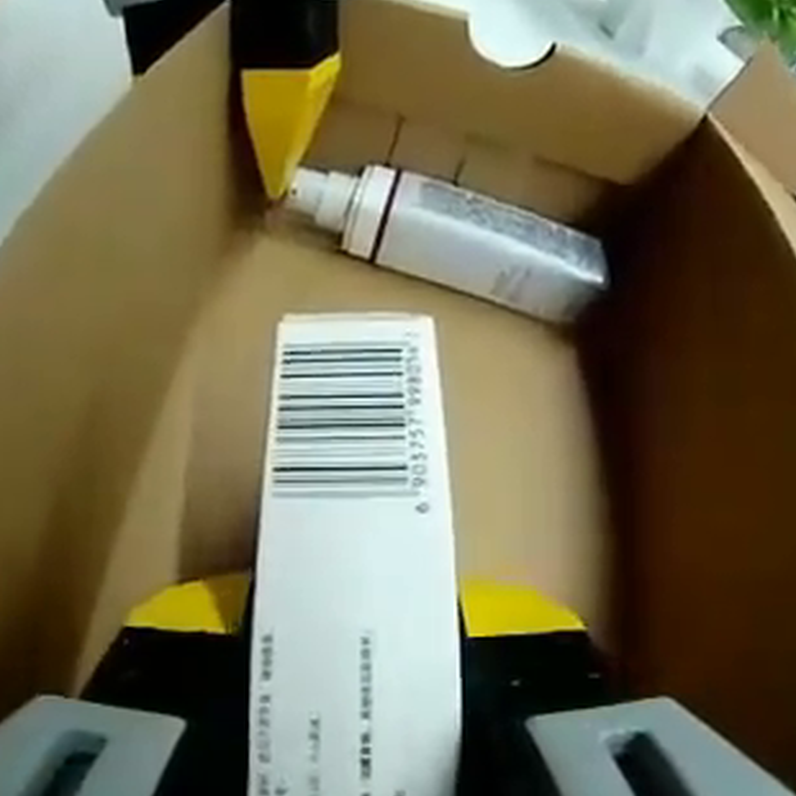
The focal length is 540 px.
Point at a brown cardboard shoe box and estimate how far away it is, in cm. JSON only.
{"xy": [743, 468], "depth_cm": 10.5}
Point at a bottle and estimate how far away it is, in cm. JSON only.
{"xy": [424, 227], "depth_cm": 17.1}
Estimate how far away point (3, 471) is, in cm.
7.0
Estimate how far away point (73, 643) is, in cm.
9.9
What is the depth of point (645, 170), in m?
0.16
